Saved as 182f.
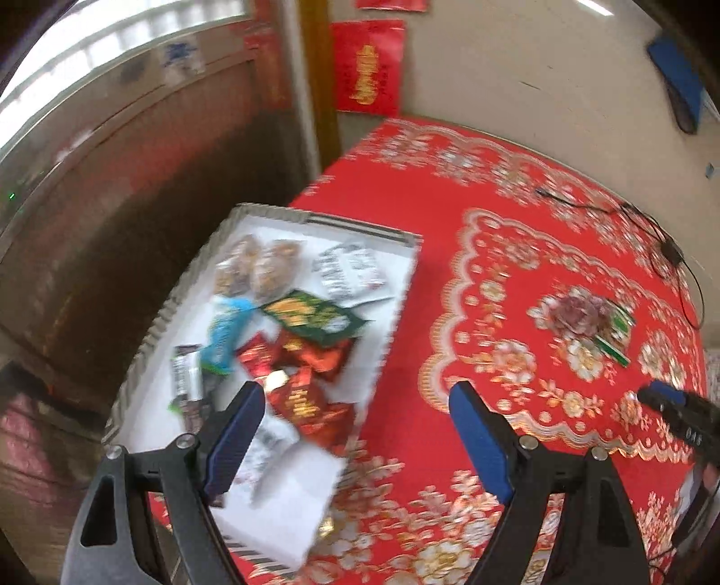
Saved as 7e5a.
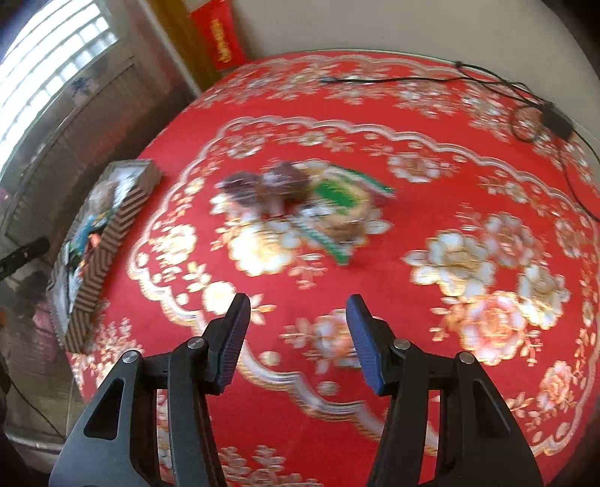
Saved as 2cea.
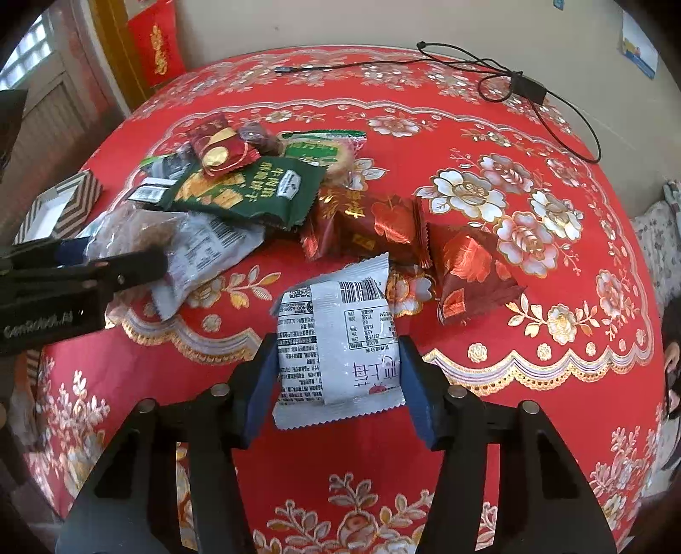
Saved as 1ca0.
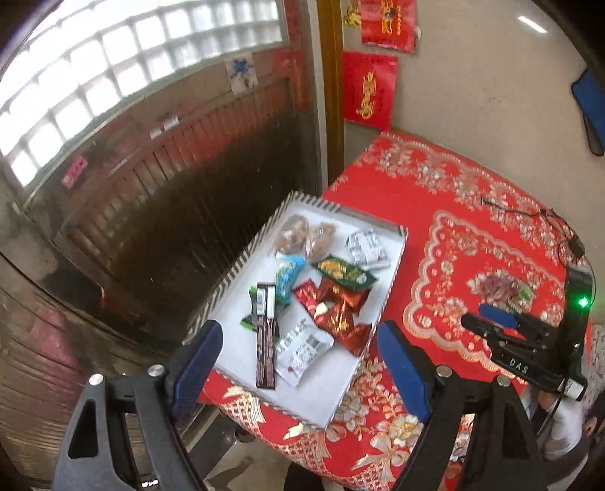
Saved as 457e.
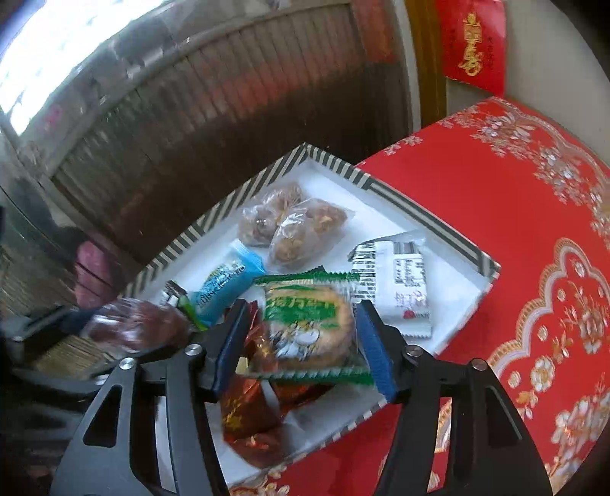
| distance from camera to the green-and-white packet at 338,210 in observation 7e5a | 16.5 centimeters |
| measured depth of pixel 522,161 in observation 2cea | 19.3 centimeters |
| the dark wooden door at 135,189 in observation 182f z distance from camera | 27.7 centimeters |
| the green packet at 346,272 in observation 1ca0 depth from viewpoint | 32.7 centimeters |
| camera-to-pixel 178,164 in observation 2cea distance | 16.2 centimeters |
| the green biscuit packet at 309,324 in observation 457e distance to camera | 11.8 centimeters |
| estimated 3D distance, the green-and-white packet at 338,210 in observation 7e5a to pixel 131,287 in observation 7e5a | 24.7 centimeters |
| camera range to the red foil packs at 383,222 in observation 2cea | 13.0 centimeters |
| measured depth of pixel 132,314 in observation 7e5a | 20.4 centimeters |
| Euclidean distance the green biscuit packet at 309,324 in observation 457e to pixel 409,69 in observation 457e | 57.2 centimeters |
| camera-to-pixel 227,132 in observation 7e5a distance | 30.3 centimeters |
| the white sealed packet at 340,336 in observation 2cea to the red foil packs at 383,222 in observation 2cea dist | 6.1 centimeters |
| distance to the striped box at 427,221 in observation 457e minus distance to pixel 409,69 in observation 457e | -22.5 centimeters |
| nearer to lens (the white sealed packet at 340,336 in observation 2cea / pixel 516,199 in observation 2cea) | the white sealed packet at 340,336 in observation 2cea |
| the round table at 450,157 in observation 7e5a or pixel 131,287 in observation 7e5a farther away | pixel 131,287 in observation 7e5a |
